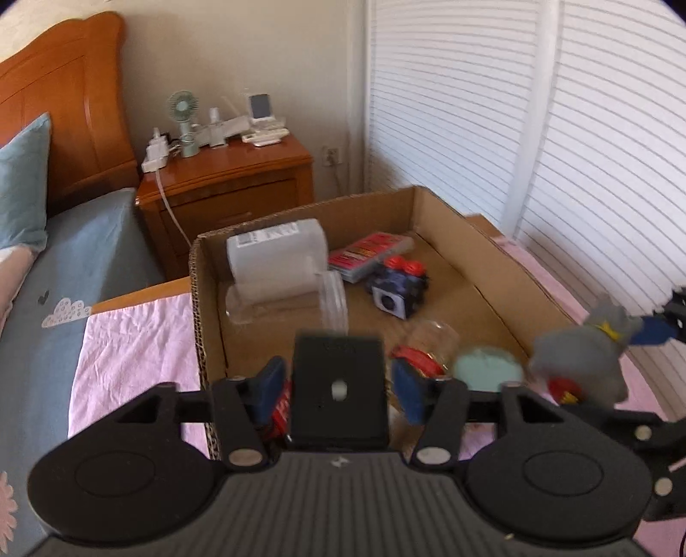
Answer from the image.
If a marble started at the pink cloth seen at (134,348) and rolled straight toward the right edge of the photo, would it cross the photo's centre line? Yes.
After mirroring the image left-to-right, is the pink cloth seen at (134,348) on the right or left side? Right.
If an object at the centre and the cardboard box seen at (489,298) were listed from right to left, would the cardboard box seen at (489,298) be listed before or after the centre object? Before.
